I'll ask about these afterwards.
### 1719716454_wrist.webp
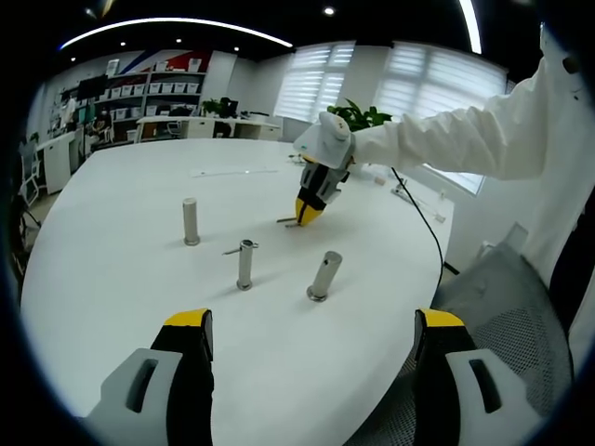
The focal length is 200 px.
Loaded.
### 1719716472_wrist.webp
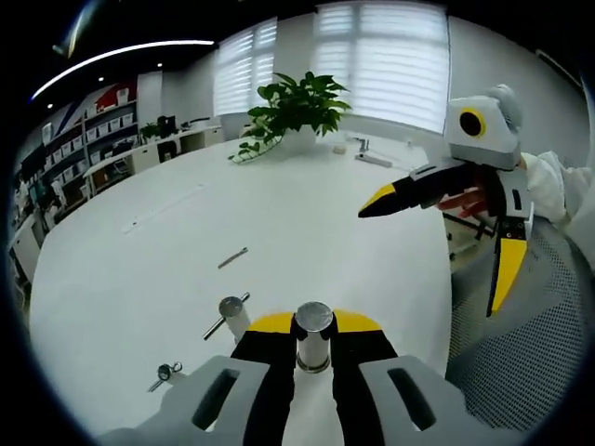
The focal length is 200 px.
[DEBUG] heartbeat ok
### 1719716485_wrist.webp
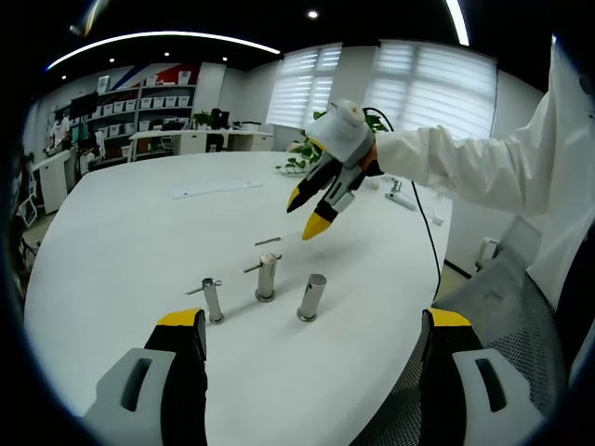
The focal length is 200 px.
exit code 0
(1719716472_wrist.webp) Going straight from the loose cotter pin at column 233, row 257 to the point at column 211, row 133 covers 3.04 m.
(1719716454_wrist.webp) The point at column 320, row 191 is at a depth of 0.33 m.
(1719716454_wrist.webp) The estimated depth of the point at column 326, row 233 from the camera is 0.38 m.
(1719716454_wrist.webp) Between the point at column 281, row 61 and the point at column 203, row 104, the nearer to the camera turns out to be the point at column 203, row 104.
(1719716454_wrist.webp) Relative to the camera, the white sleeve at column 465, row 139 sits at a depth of 0.22 m.
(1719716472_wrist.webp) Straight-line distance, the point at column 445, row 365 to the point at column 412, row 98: 2.36 m.
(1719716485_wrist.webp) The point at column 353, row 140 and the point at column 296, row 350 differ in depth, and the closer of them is the point at column 296, row 350.
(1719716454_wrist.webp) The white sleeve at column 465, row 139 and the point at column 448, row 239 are 0.47 m apart.
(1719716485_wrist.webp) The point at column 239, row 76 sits 3.99 m from the camera.
